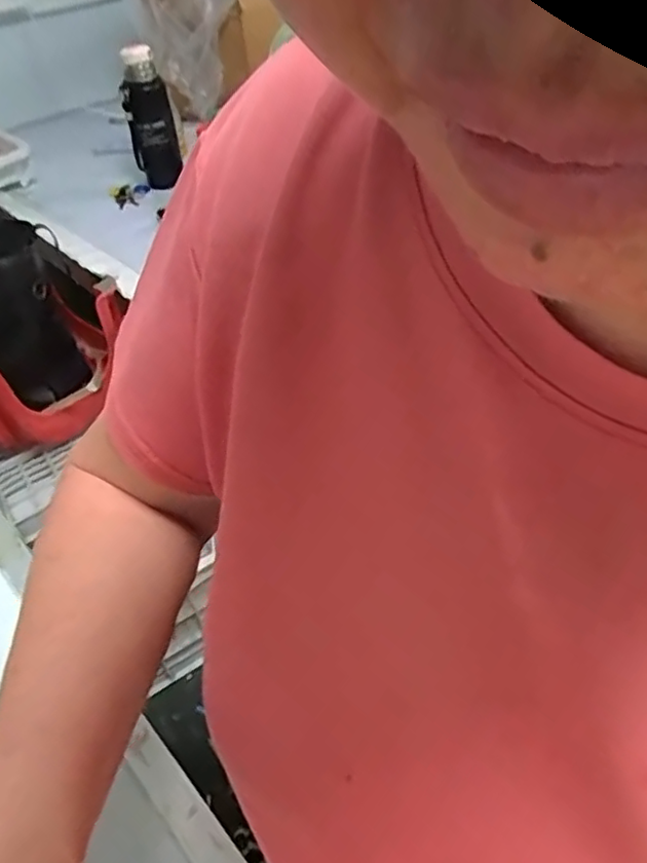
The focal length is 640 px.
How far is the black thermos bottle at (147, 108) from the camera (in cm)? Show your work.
Edge pixels: (132, 45), (166, 190)
Actual span ~ 25.5 cm
Span in the image = sqrt((166 - 132)**2 + (190 - 45)**2) = 149 px
Distance from the camera = focal length * actual span / span in the image = 640 * 25.5 / 149 = 109.5 cm
